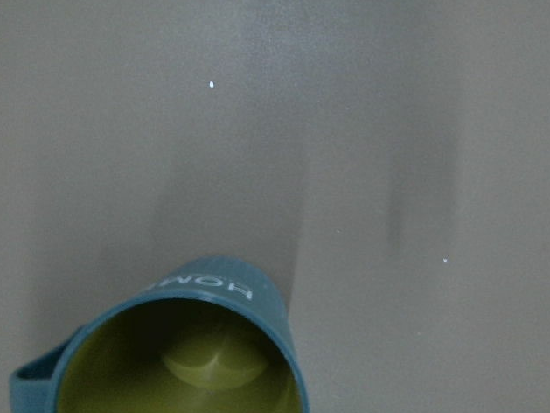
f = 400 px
point (x=379, y=321) depth estimate:
22.6 cm.
depth reading for point (x=62, y=54):
22.0 cm.
range to point (x=164, y=108):
22.1 cm.
point (x=310, y=173) distance to camera:
22.3 cm.
real distance point (x=392, y=75) to point (x=225, y=363):
18.4 cm.
camera-to-point (x=392, y=75) distance:
22.3 cm.
viewer distance to point (x=269, y=120):
22.2 cm.
